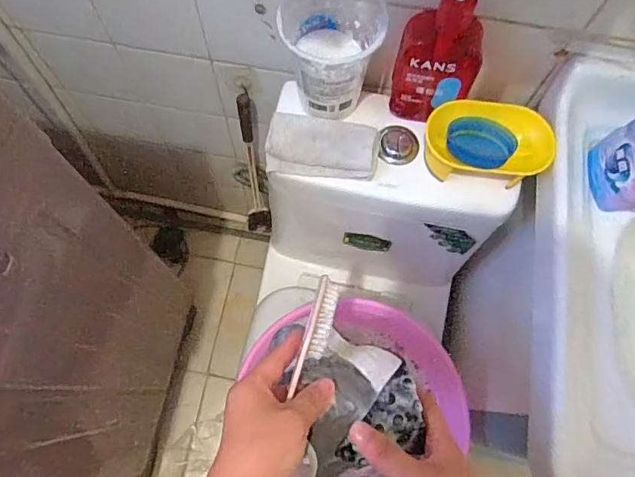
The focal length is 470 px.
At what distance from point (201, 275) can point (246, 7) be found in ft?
2.96

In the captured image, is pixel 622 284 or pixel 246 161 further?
pixel 246 161

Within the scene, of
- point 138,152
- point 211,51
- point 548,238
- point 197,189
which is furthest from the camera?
point 197,189

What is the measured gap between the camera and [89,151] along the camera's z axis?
1114mm

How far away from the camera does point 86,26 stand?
0.68m

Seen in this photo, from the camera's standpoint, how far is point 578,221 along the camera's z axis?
0.56m

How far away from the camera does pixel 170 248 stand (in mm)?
1367

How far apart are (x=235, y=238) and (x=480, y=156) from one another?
36.39 inches

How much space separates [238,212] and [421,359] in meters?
0.73

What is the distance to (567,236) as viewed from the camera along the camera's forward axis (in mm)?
535

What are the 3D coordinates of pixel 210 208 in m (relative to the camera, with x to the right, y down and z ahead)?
(-0.305, -0.084, 1.318)

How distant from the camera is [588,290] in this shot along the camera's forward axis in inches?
21.75

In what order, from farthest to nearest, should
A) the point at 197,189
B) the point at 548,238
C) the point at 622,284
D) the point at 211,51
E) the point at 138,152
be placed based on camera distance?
1. the point at 197,189
2. the point at 138,152
3. the point at 211,51
4. the point at 622,284
5. the point at 548,238

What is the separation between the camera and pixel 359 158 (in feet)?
1.97

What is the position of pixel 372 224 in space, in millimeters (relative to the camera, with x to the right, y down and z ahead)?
(96, -26, 832)

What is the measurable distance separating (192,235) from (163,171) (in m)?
0.24

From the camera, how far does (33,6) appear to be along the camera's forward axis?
0.67 m

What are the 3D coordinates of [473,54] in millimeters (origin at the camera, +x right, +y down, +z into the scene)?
(178, -210, 540)

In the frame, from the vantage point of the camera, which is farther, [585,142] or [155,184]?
[155,184]

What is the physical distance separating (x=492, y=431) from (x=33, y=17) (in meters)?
0.91

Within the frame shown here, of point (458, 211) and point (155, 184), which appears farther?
point (155, 184)

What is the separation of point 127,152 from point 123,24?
51.0cm

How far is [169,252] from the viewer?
53.94 inches
